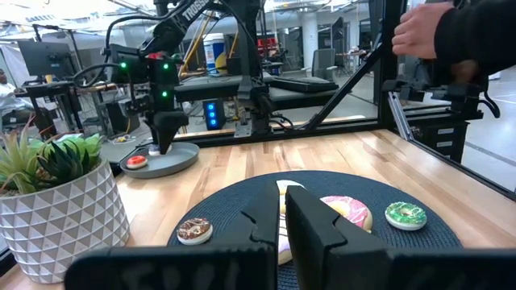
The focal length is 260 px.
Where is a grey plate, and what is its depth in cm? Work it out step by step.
Pixel: (169, 163)
Opposite edges: (121, 167), (197, 155)
Size in the image = √((197 − 121)² + (167 − 155)²) = 77 px
Real size ≈ 19.0 cm
Depth = focal length × real size / size in the image = 260 × 19.0 / 77 = 64.2 cm
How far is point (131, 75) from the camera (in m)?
0.53
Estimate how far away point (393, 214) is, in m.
0.36
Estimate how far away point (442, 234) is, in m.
0.34
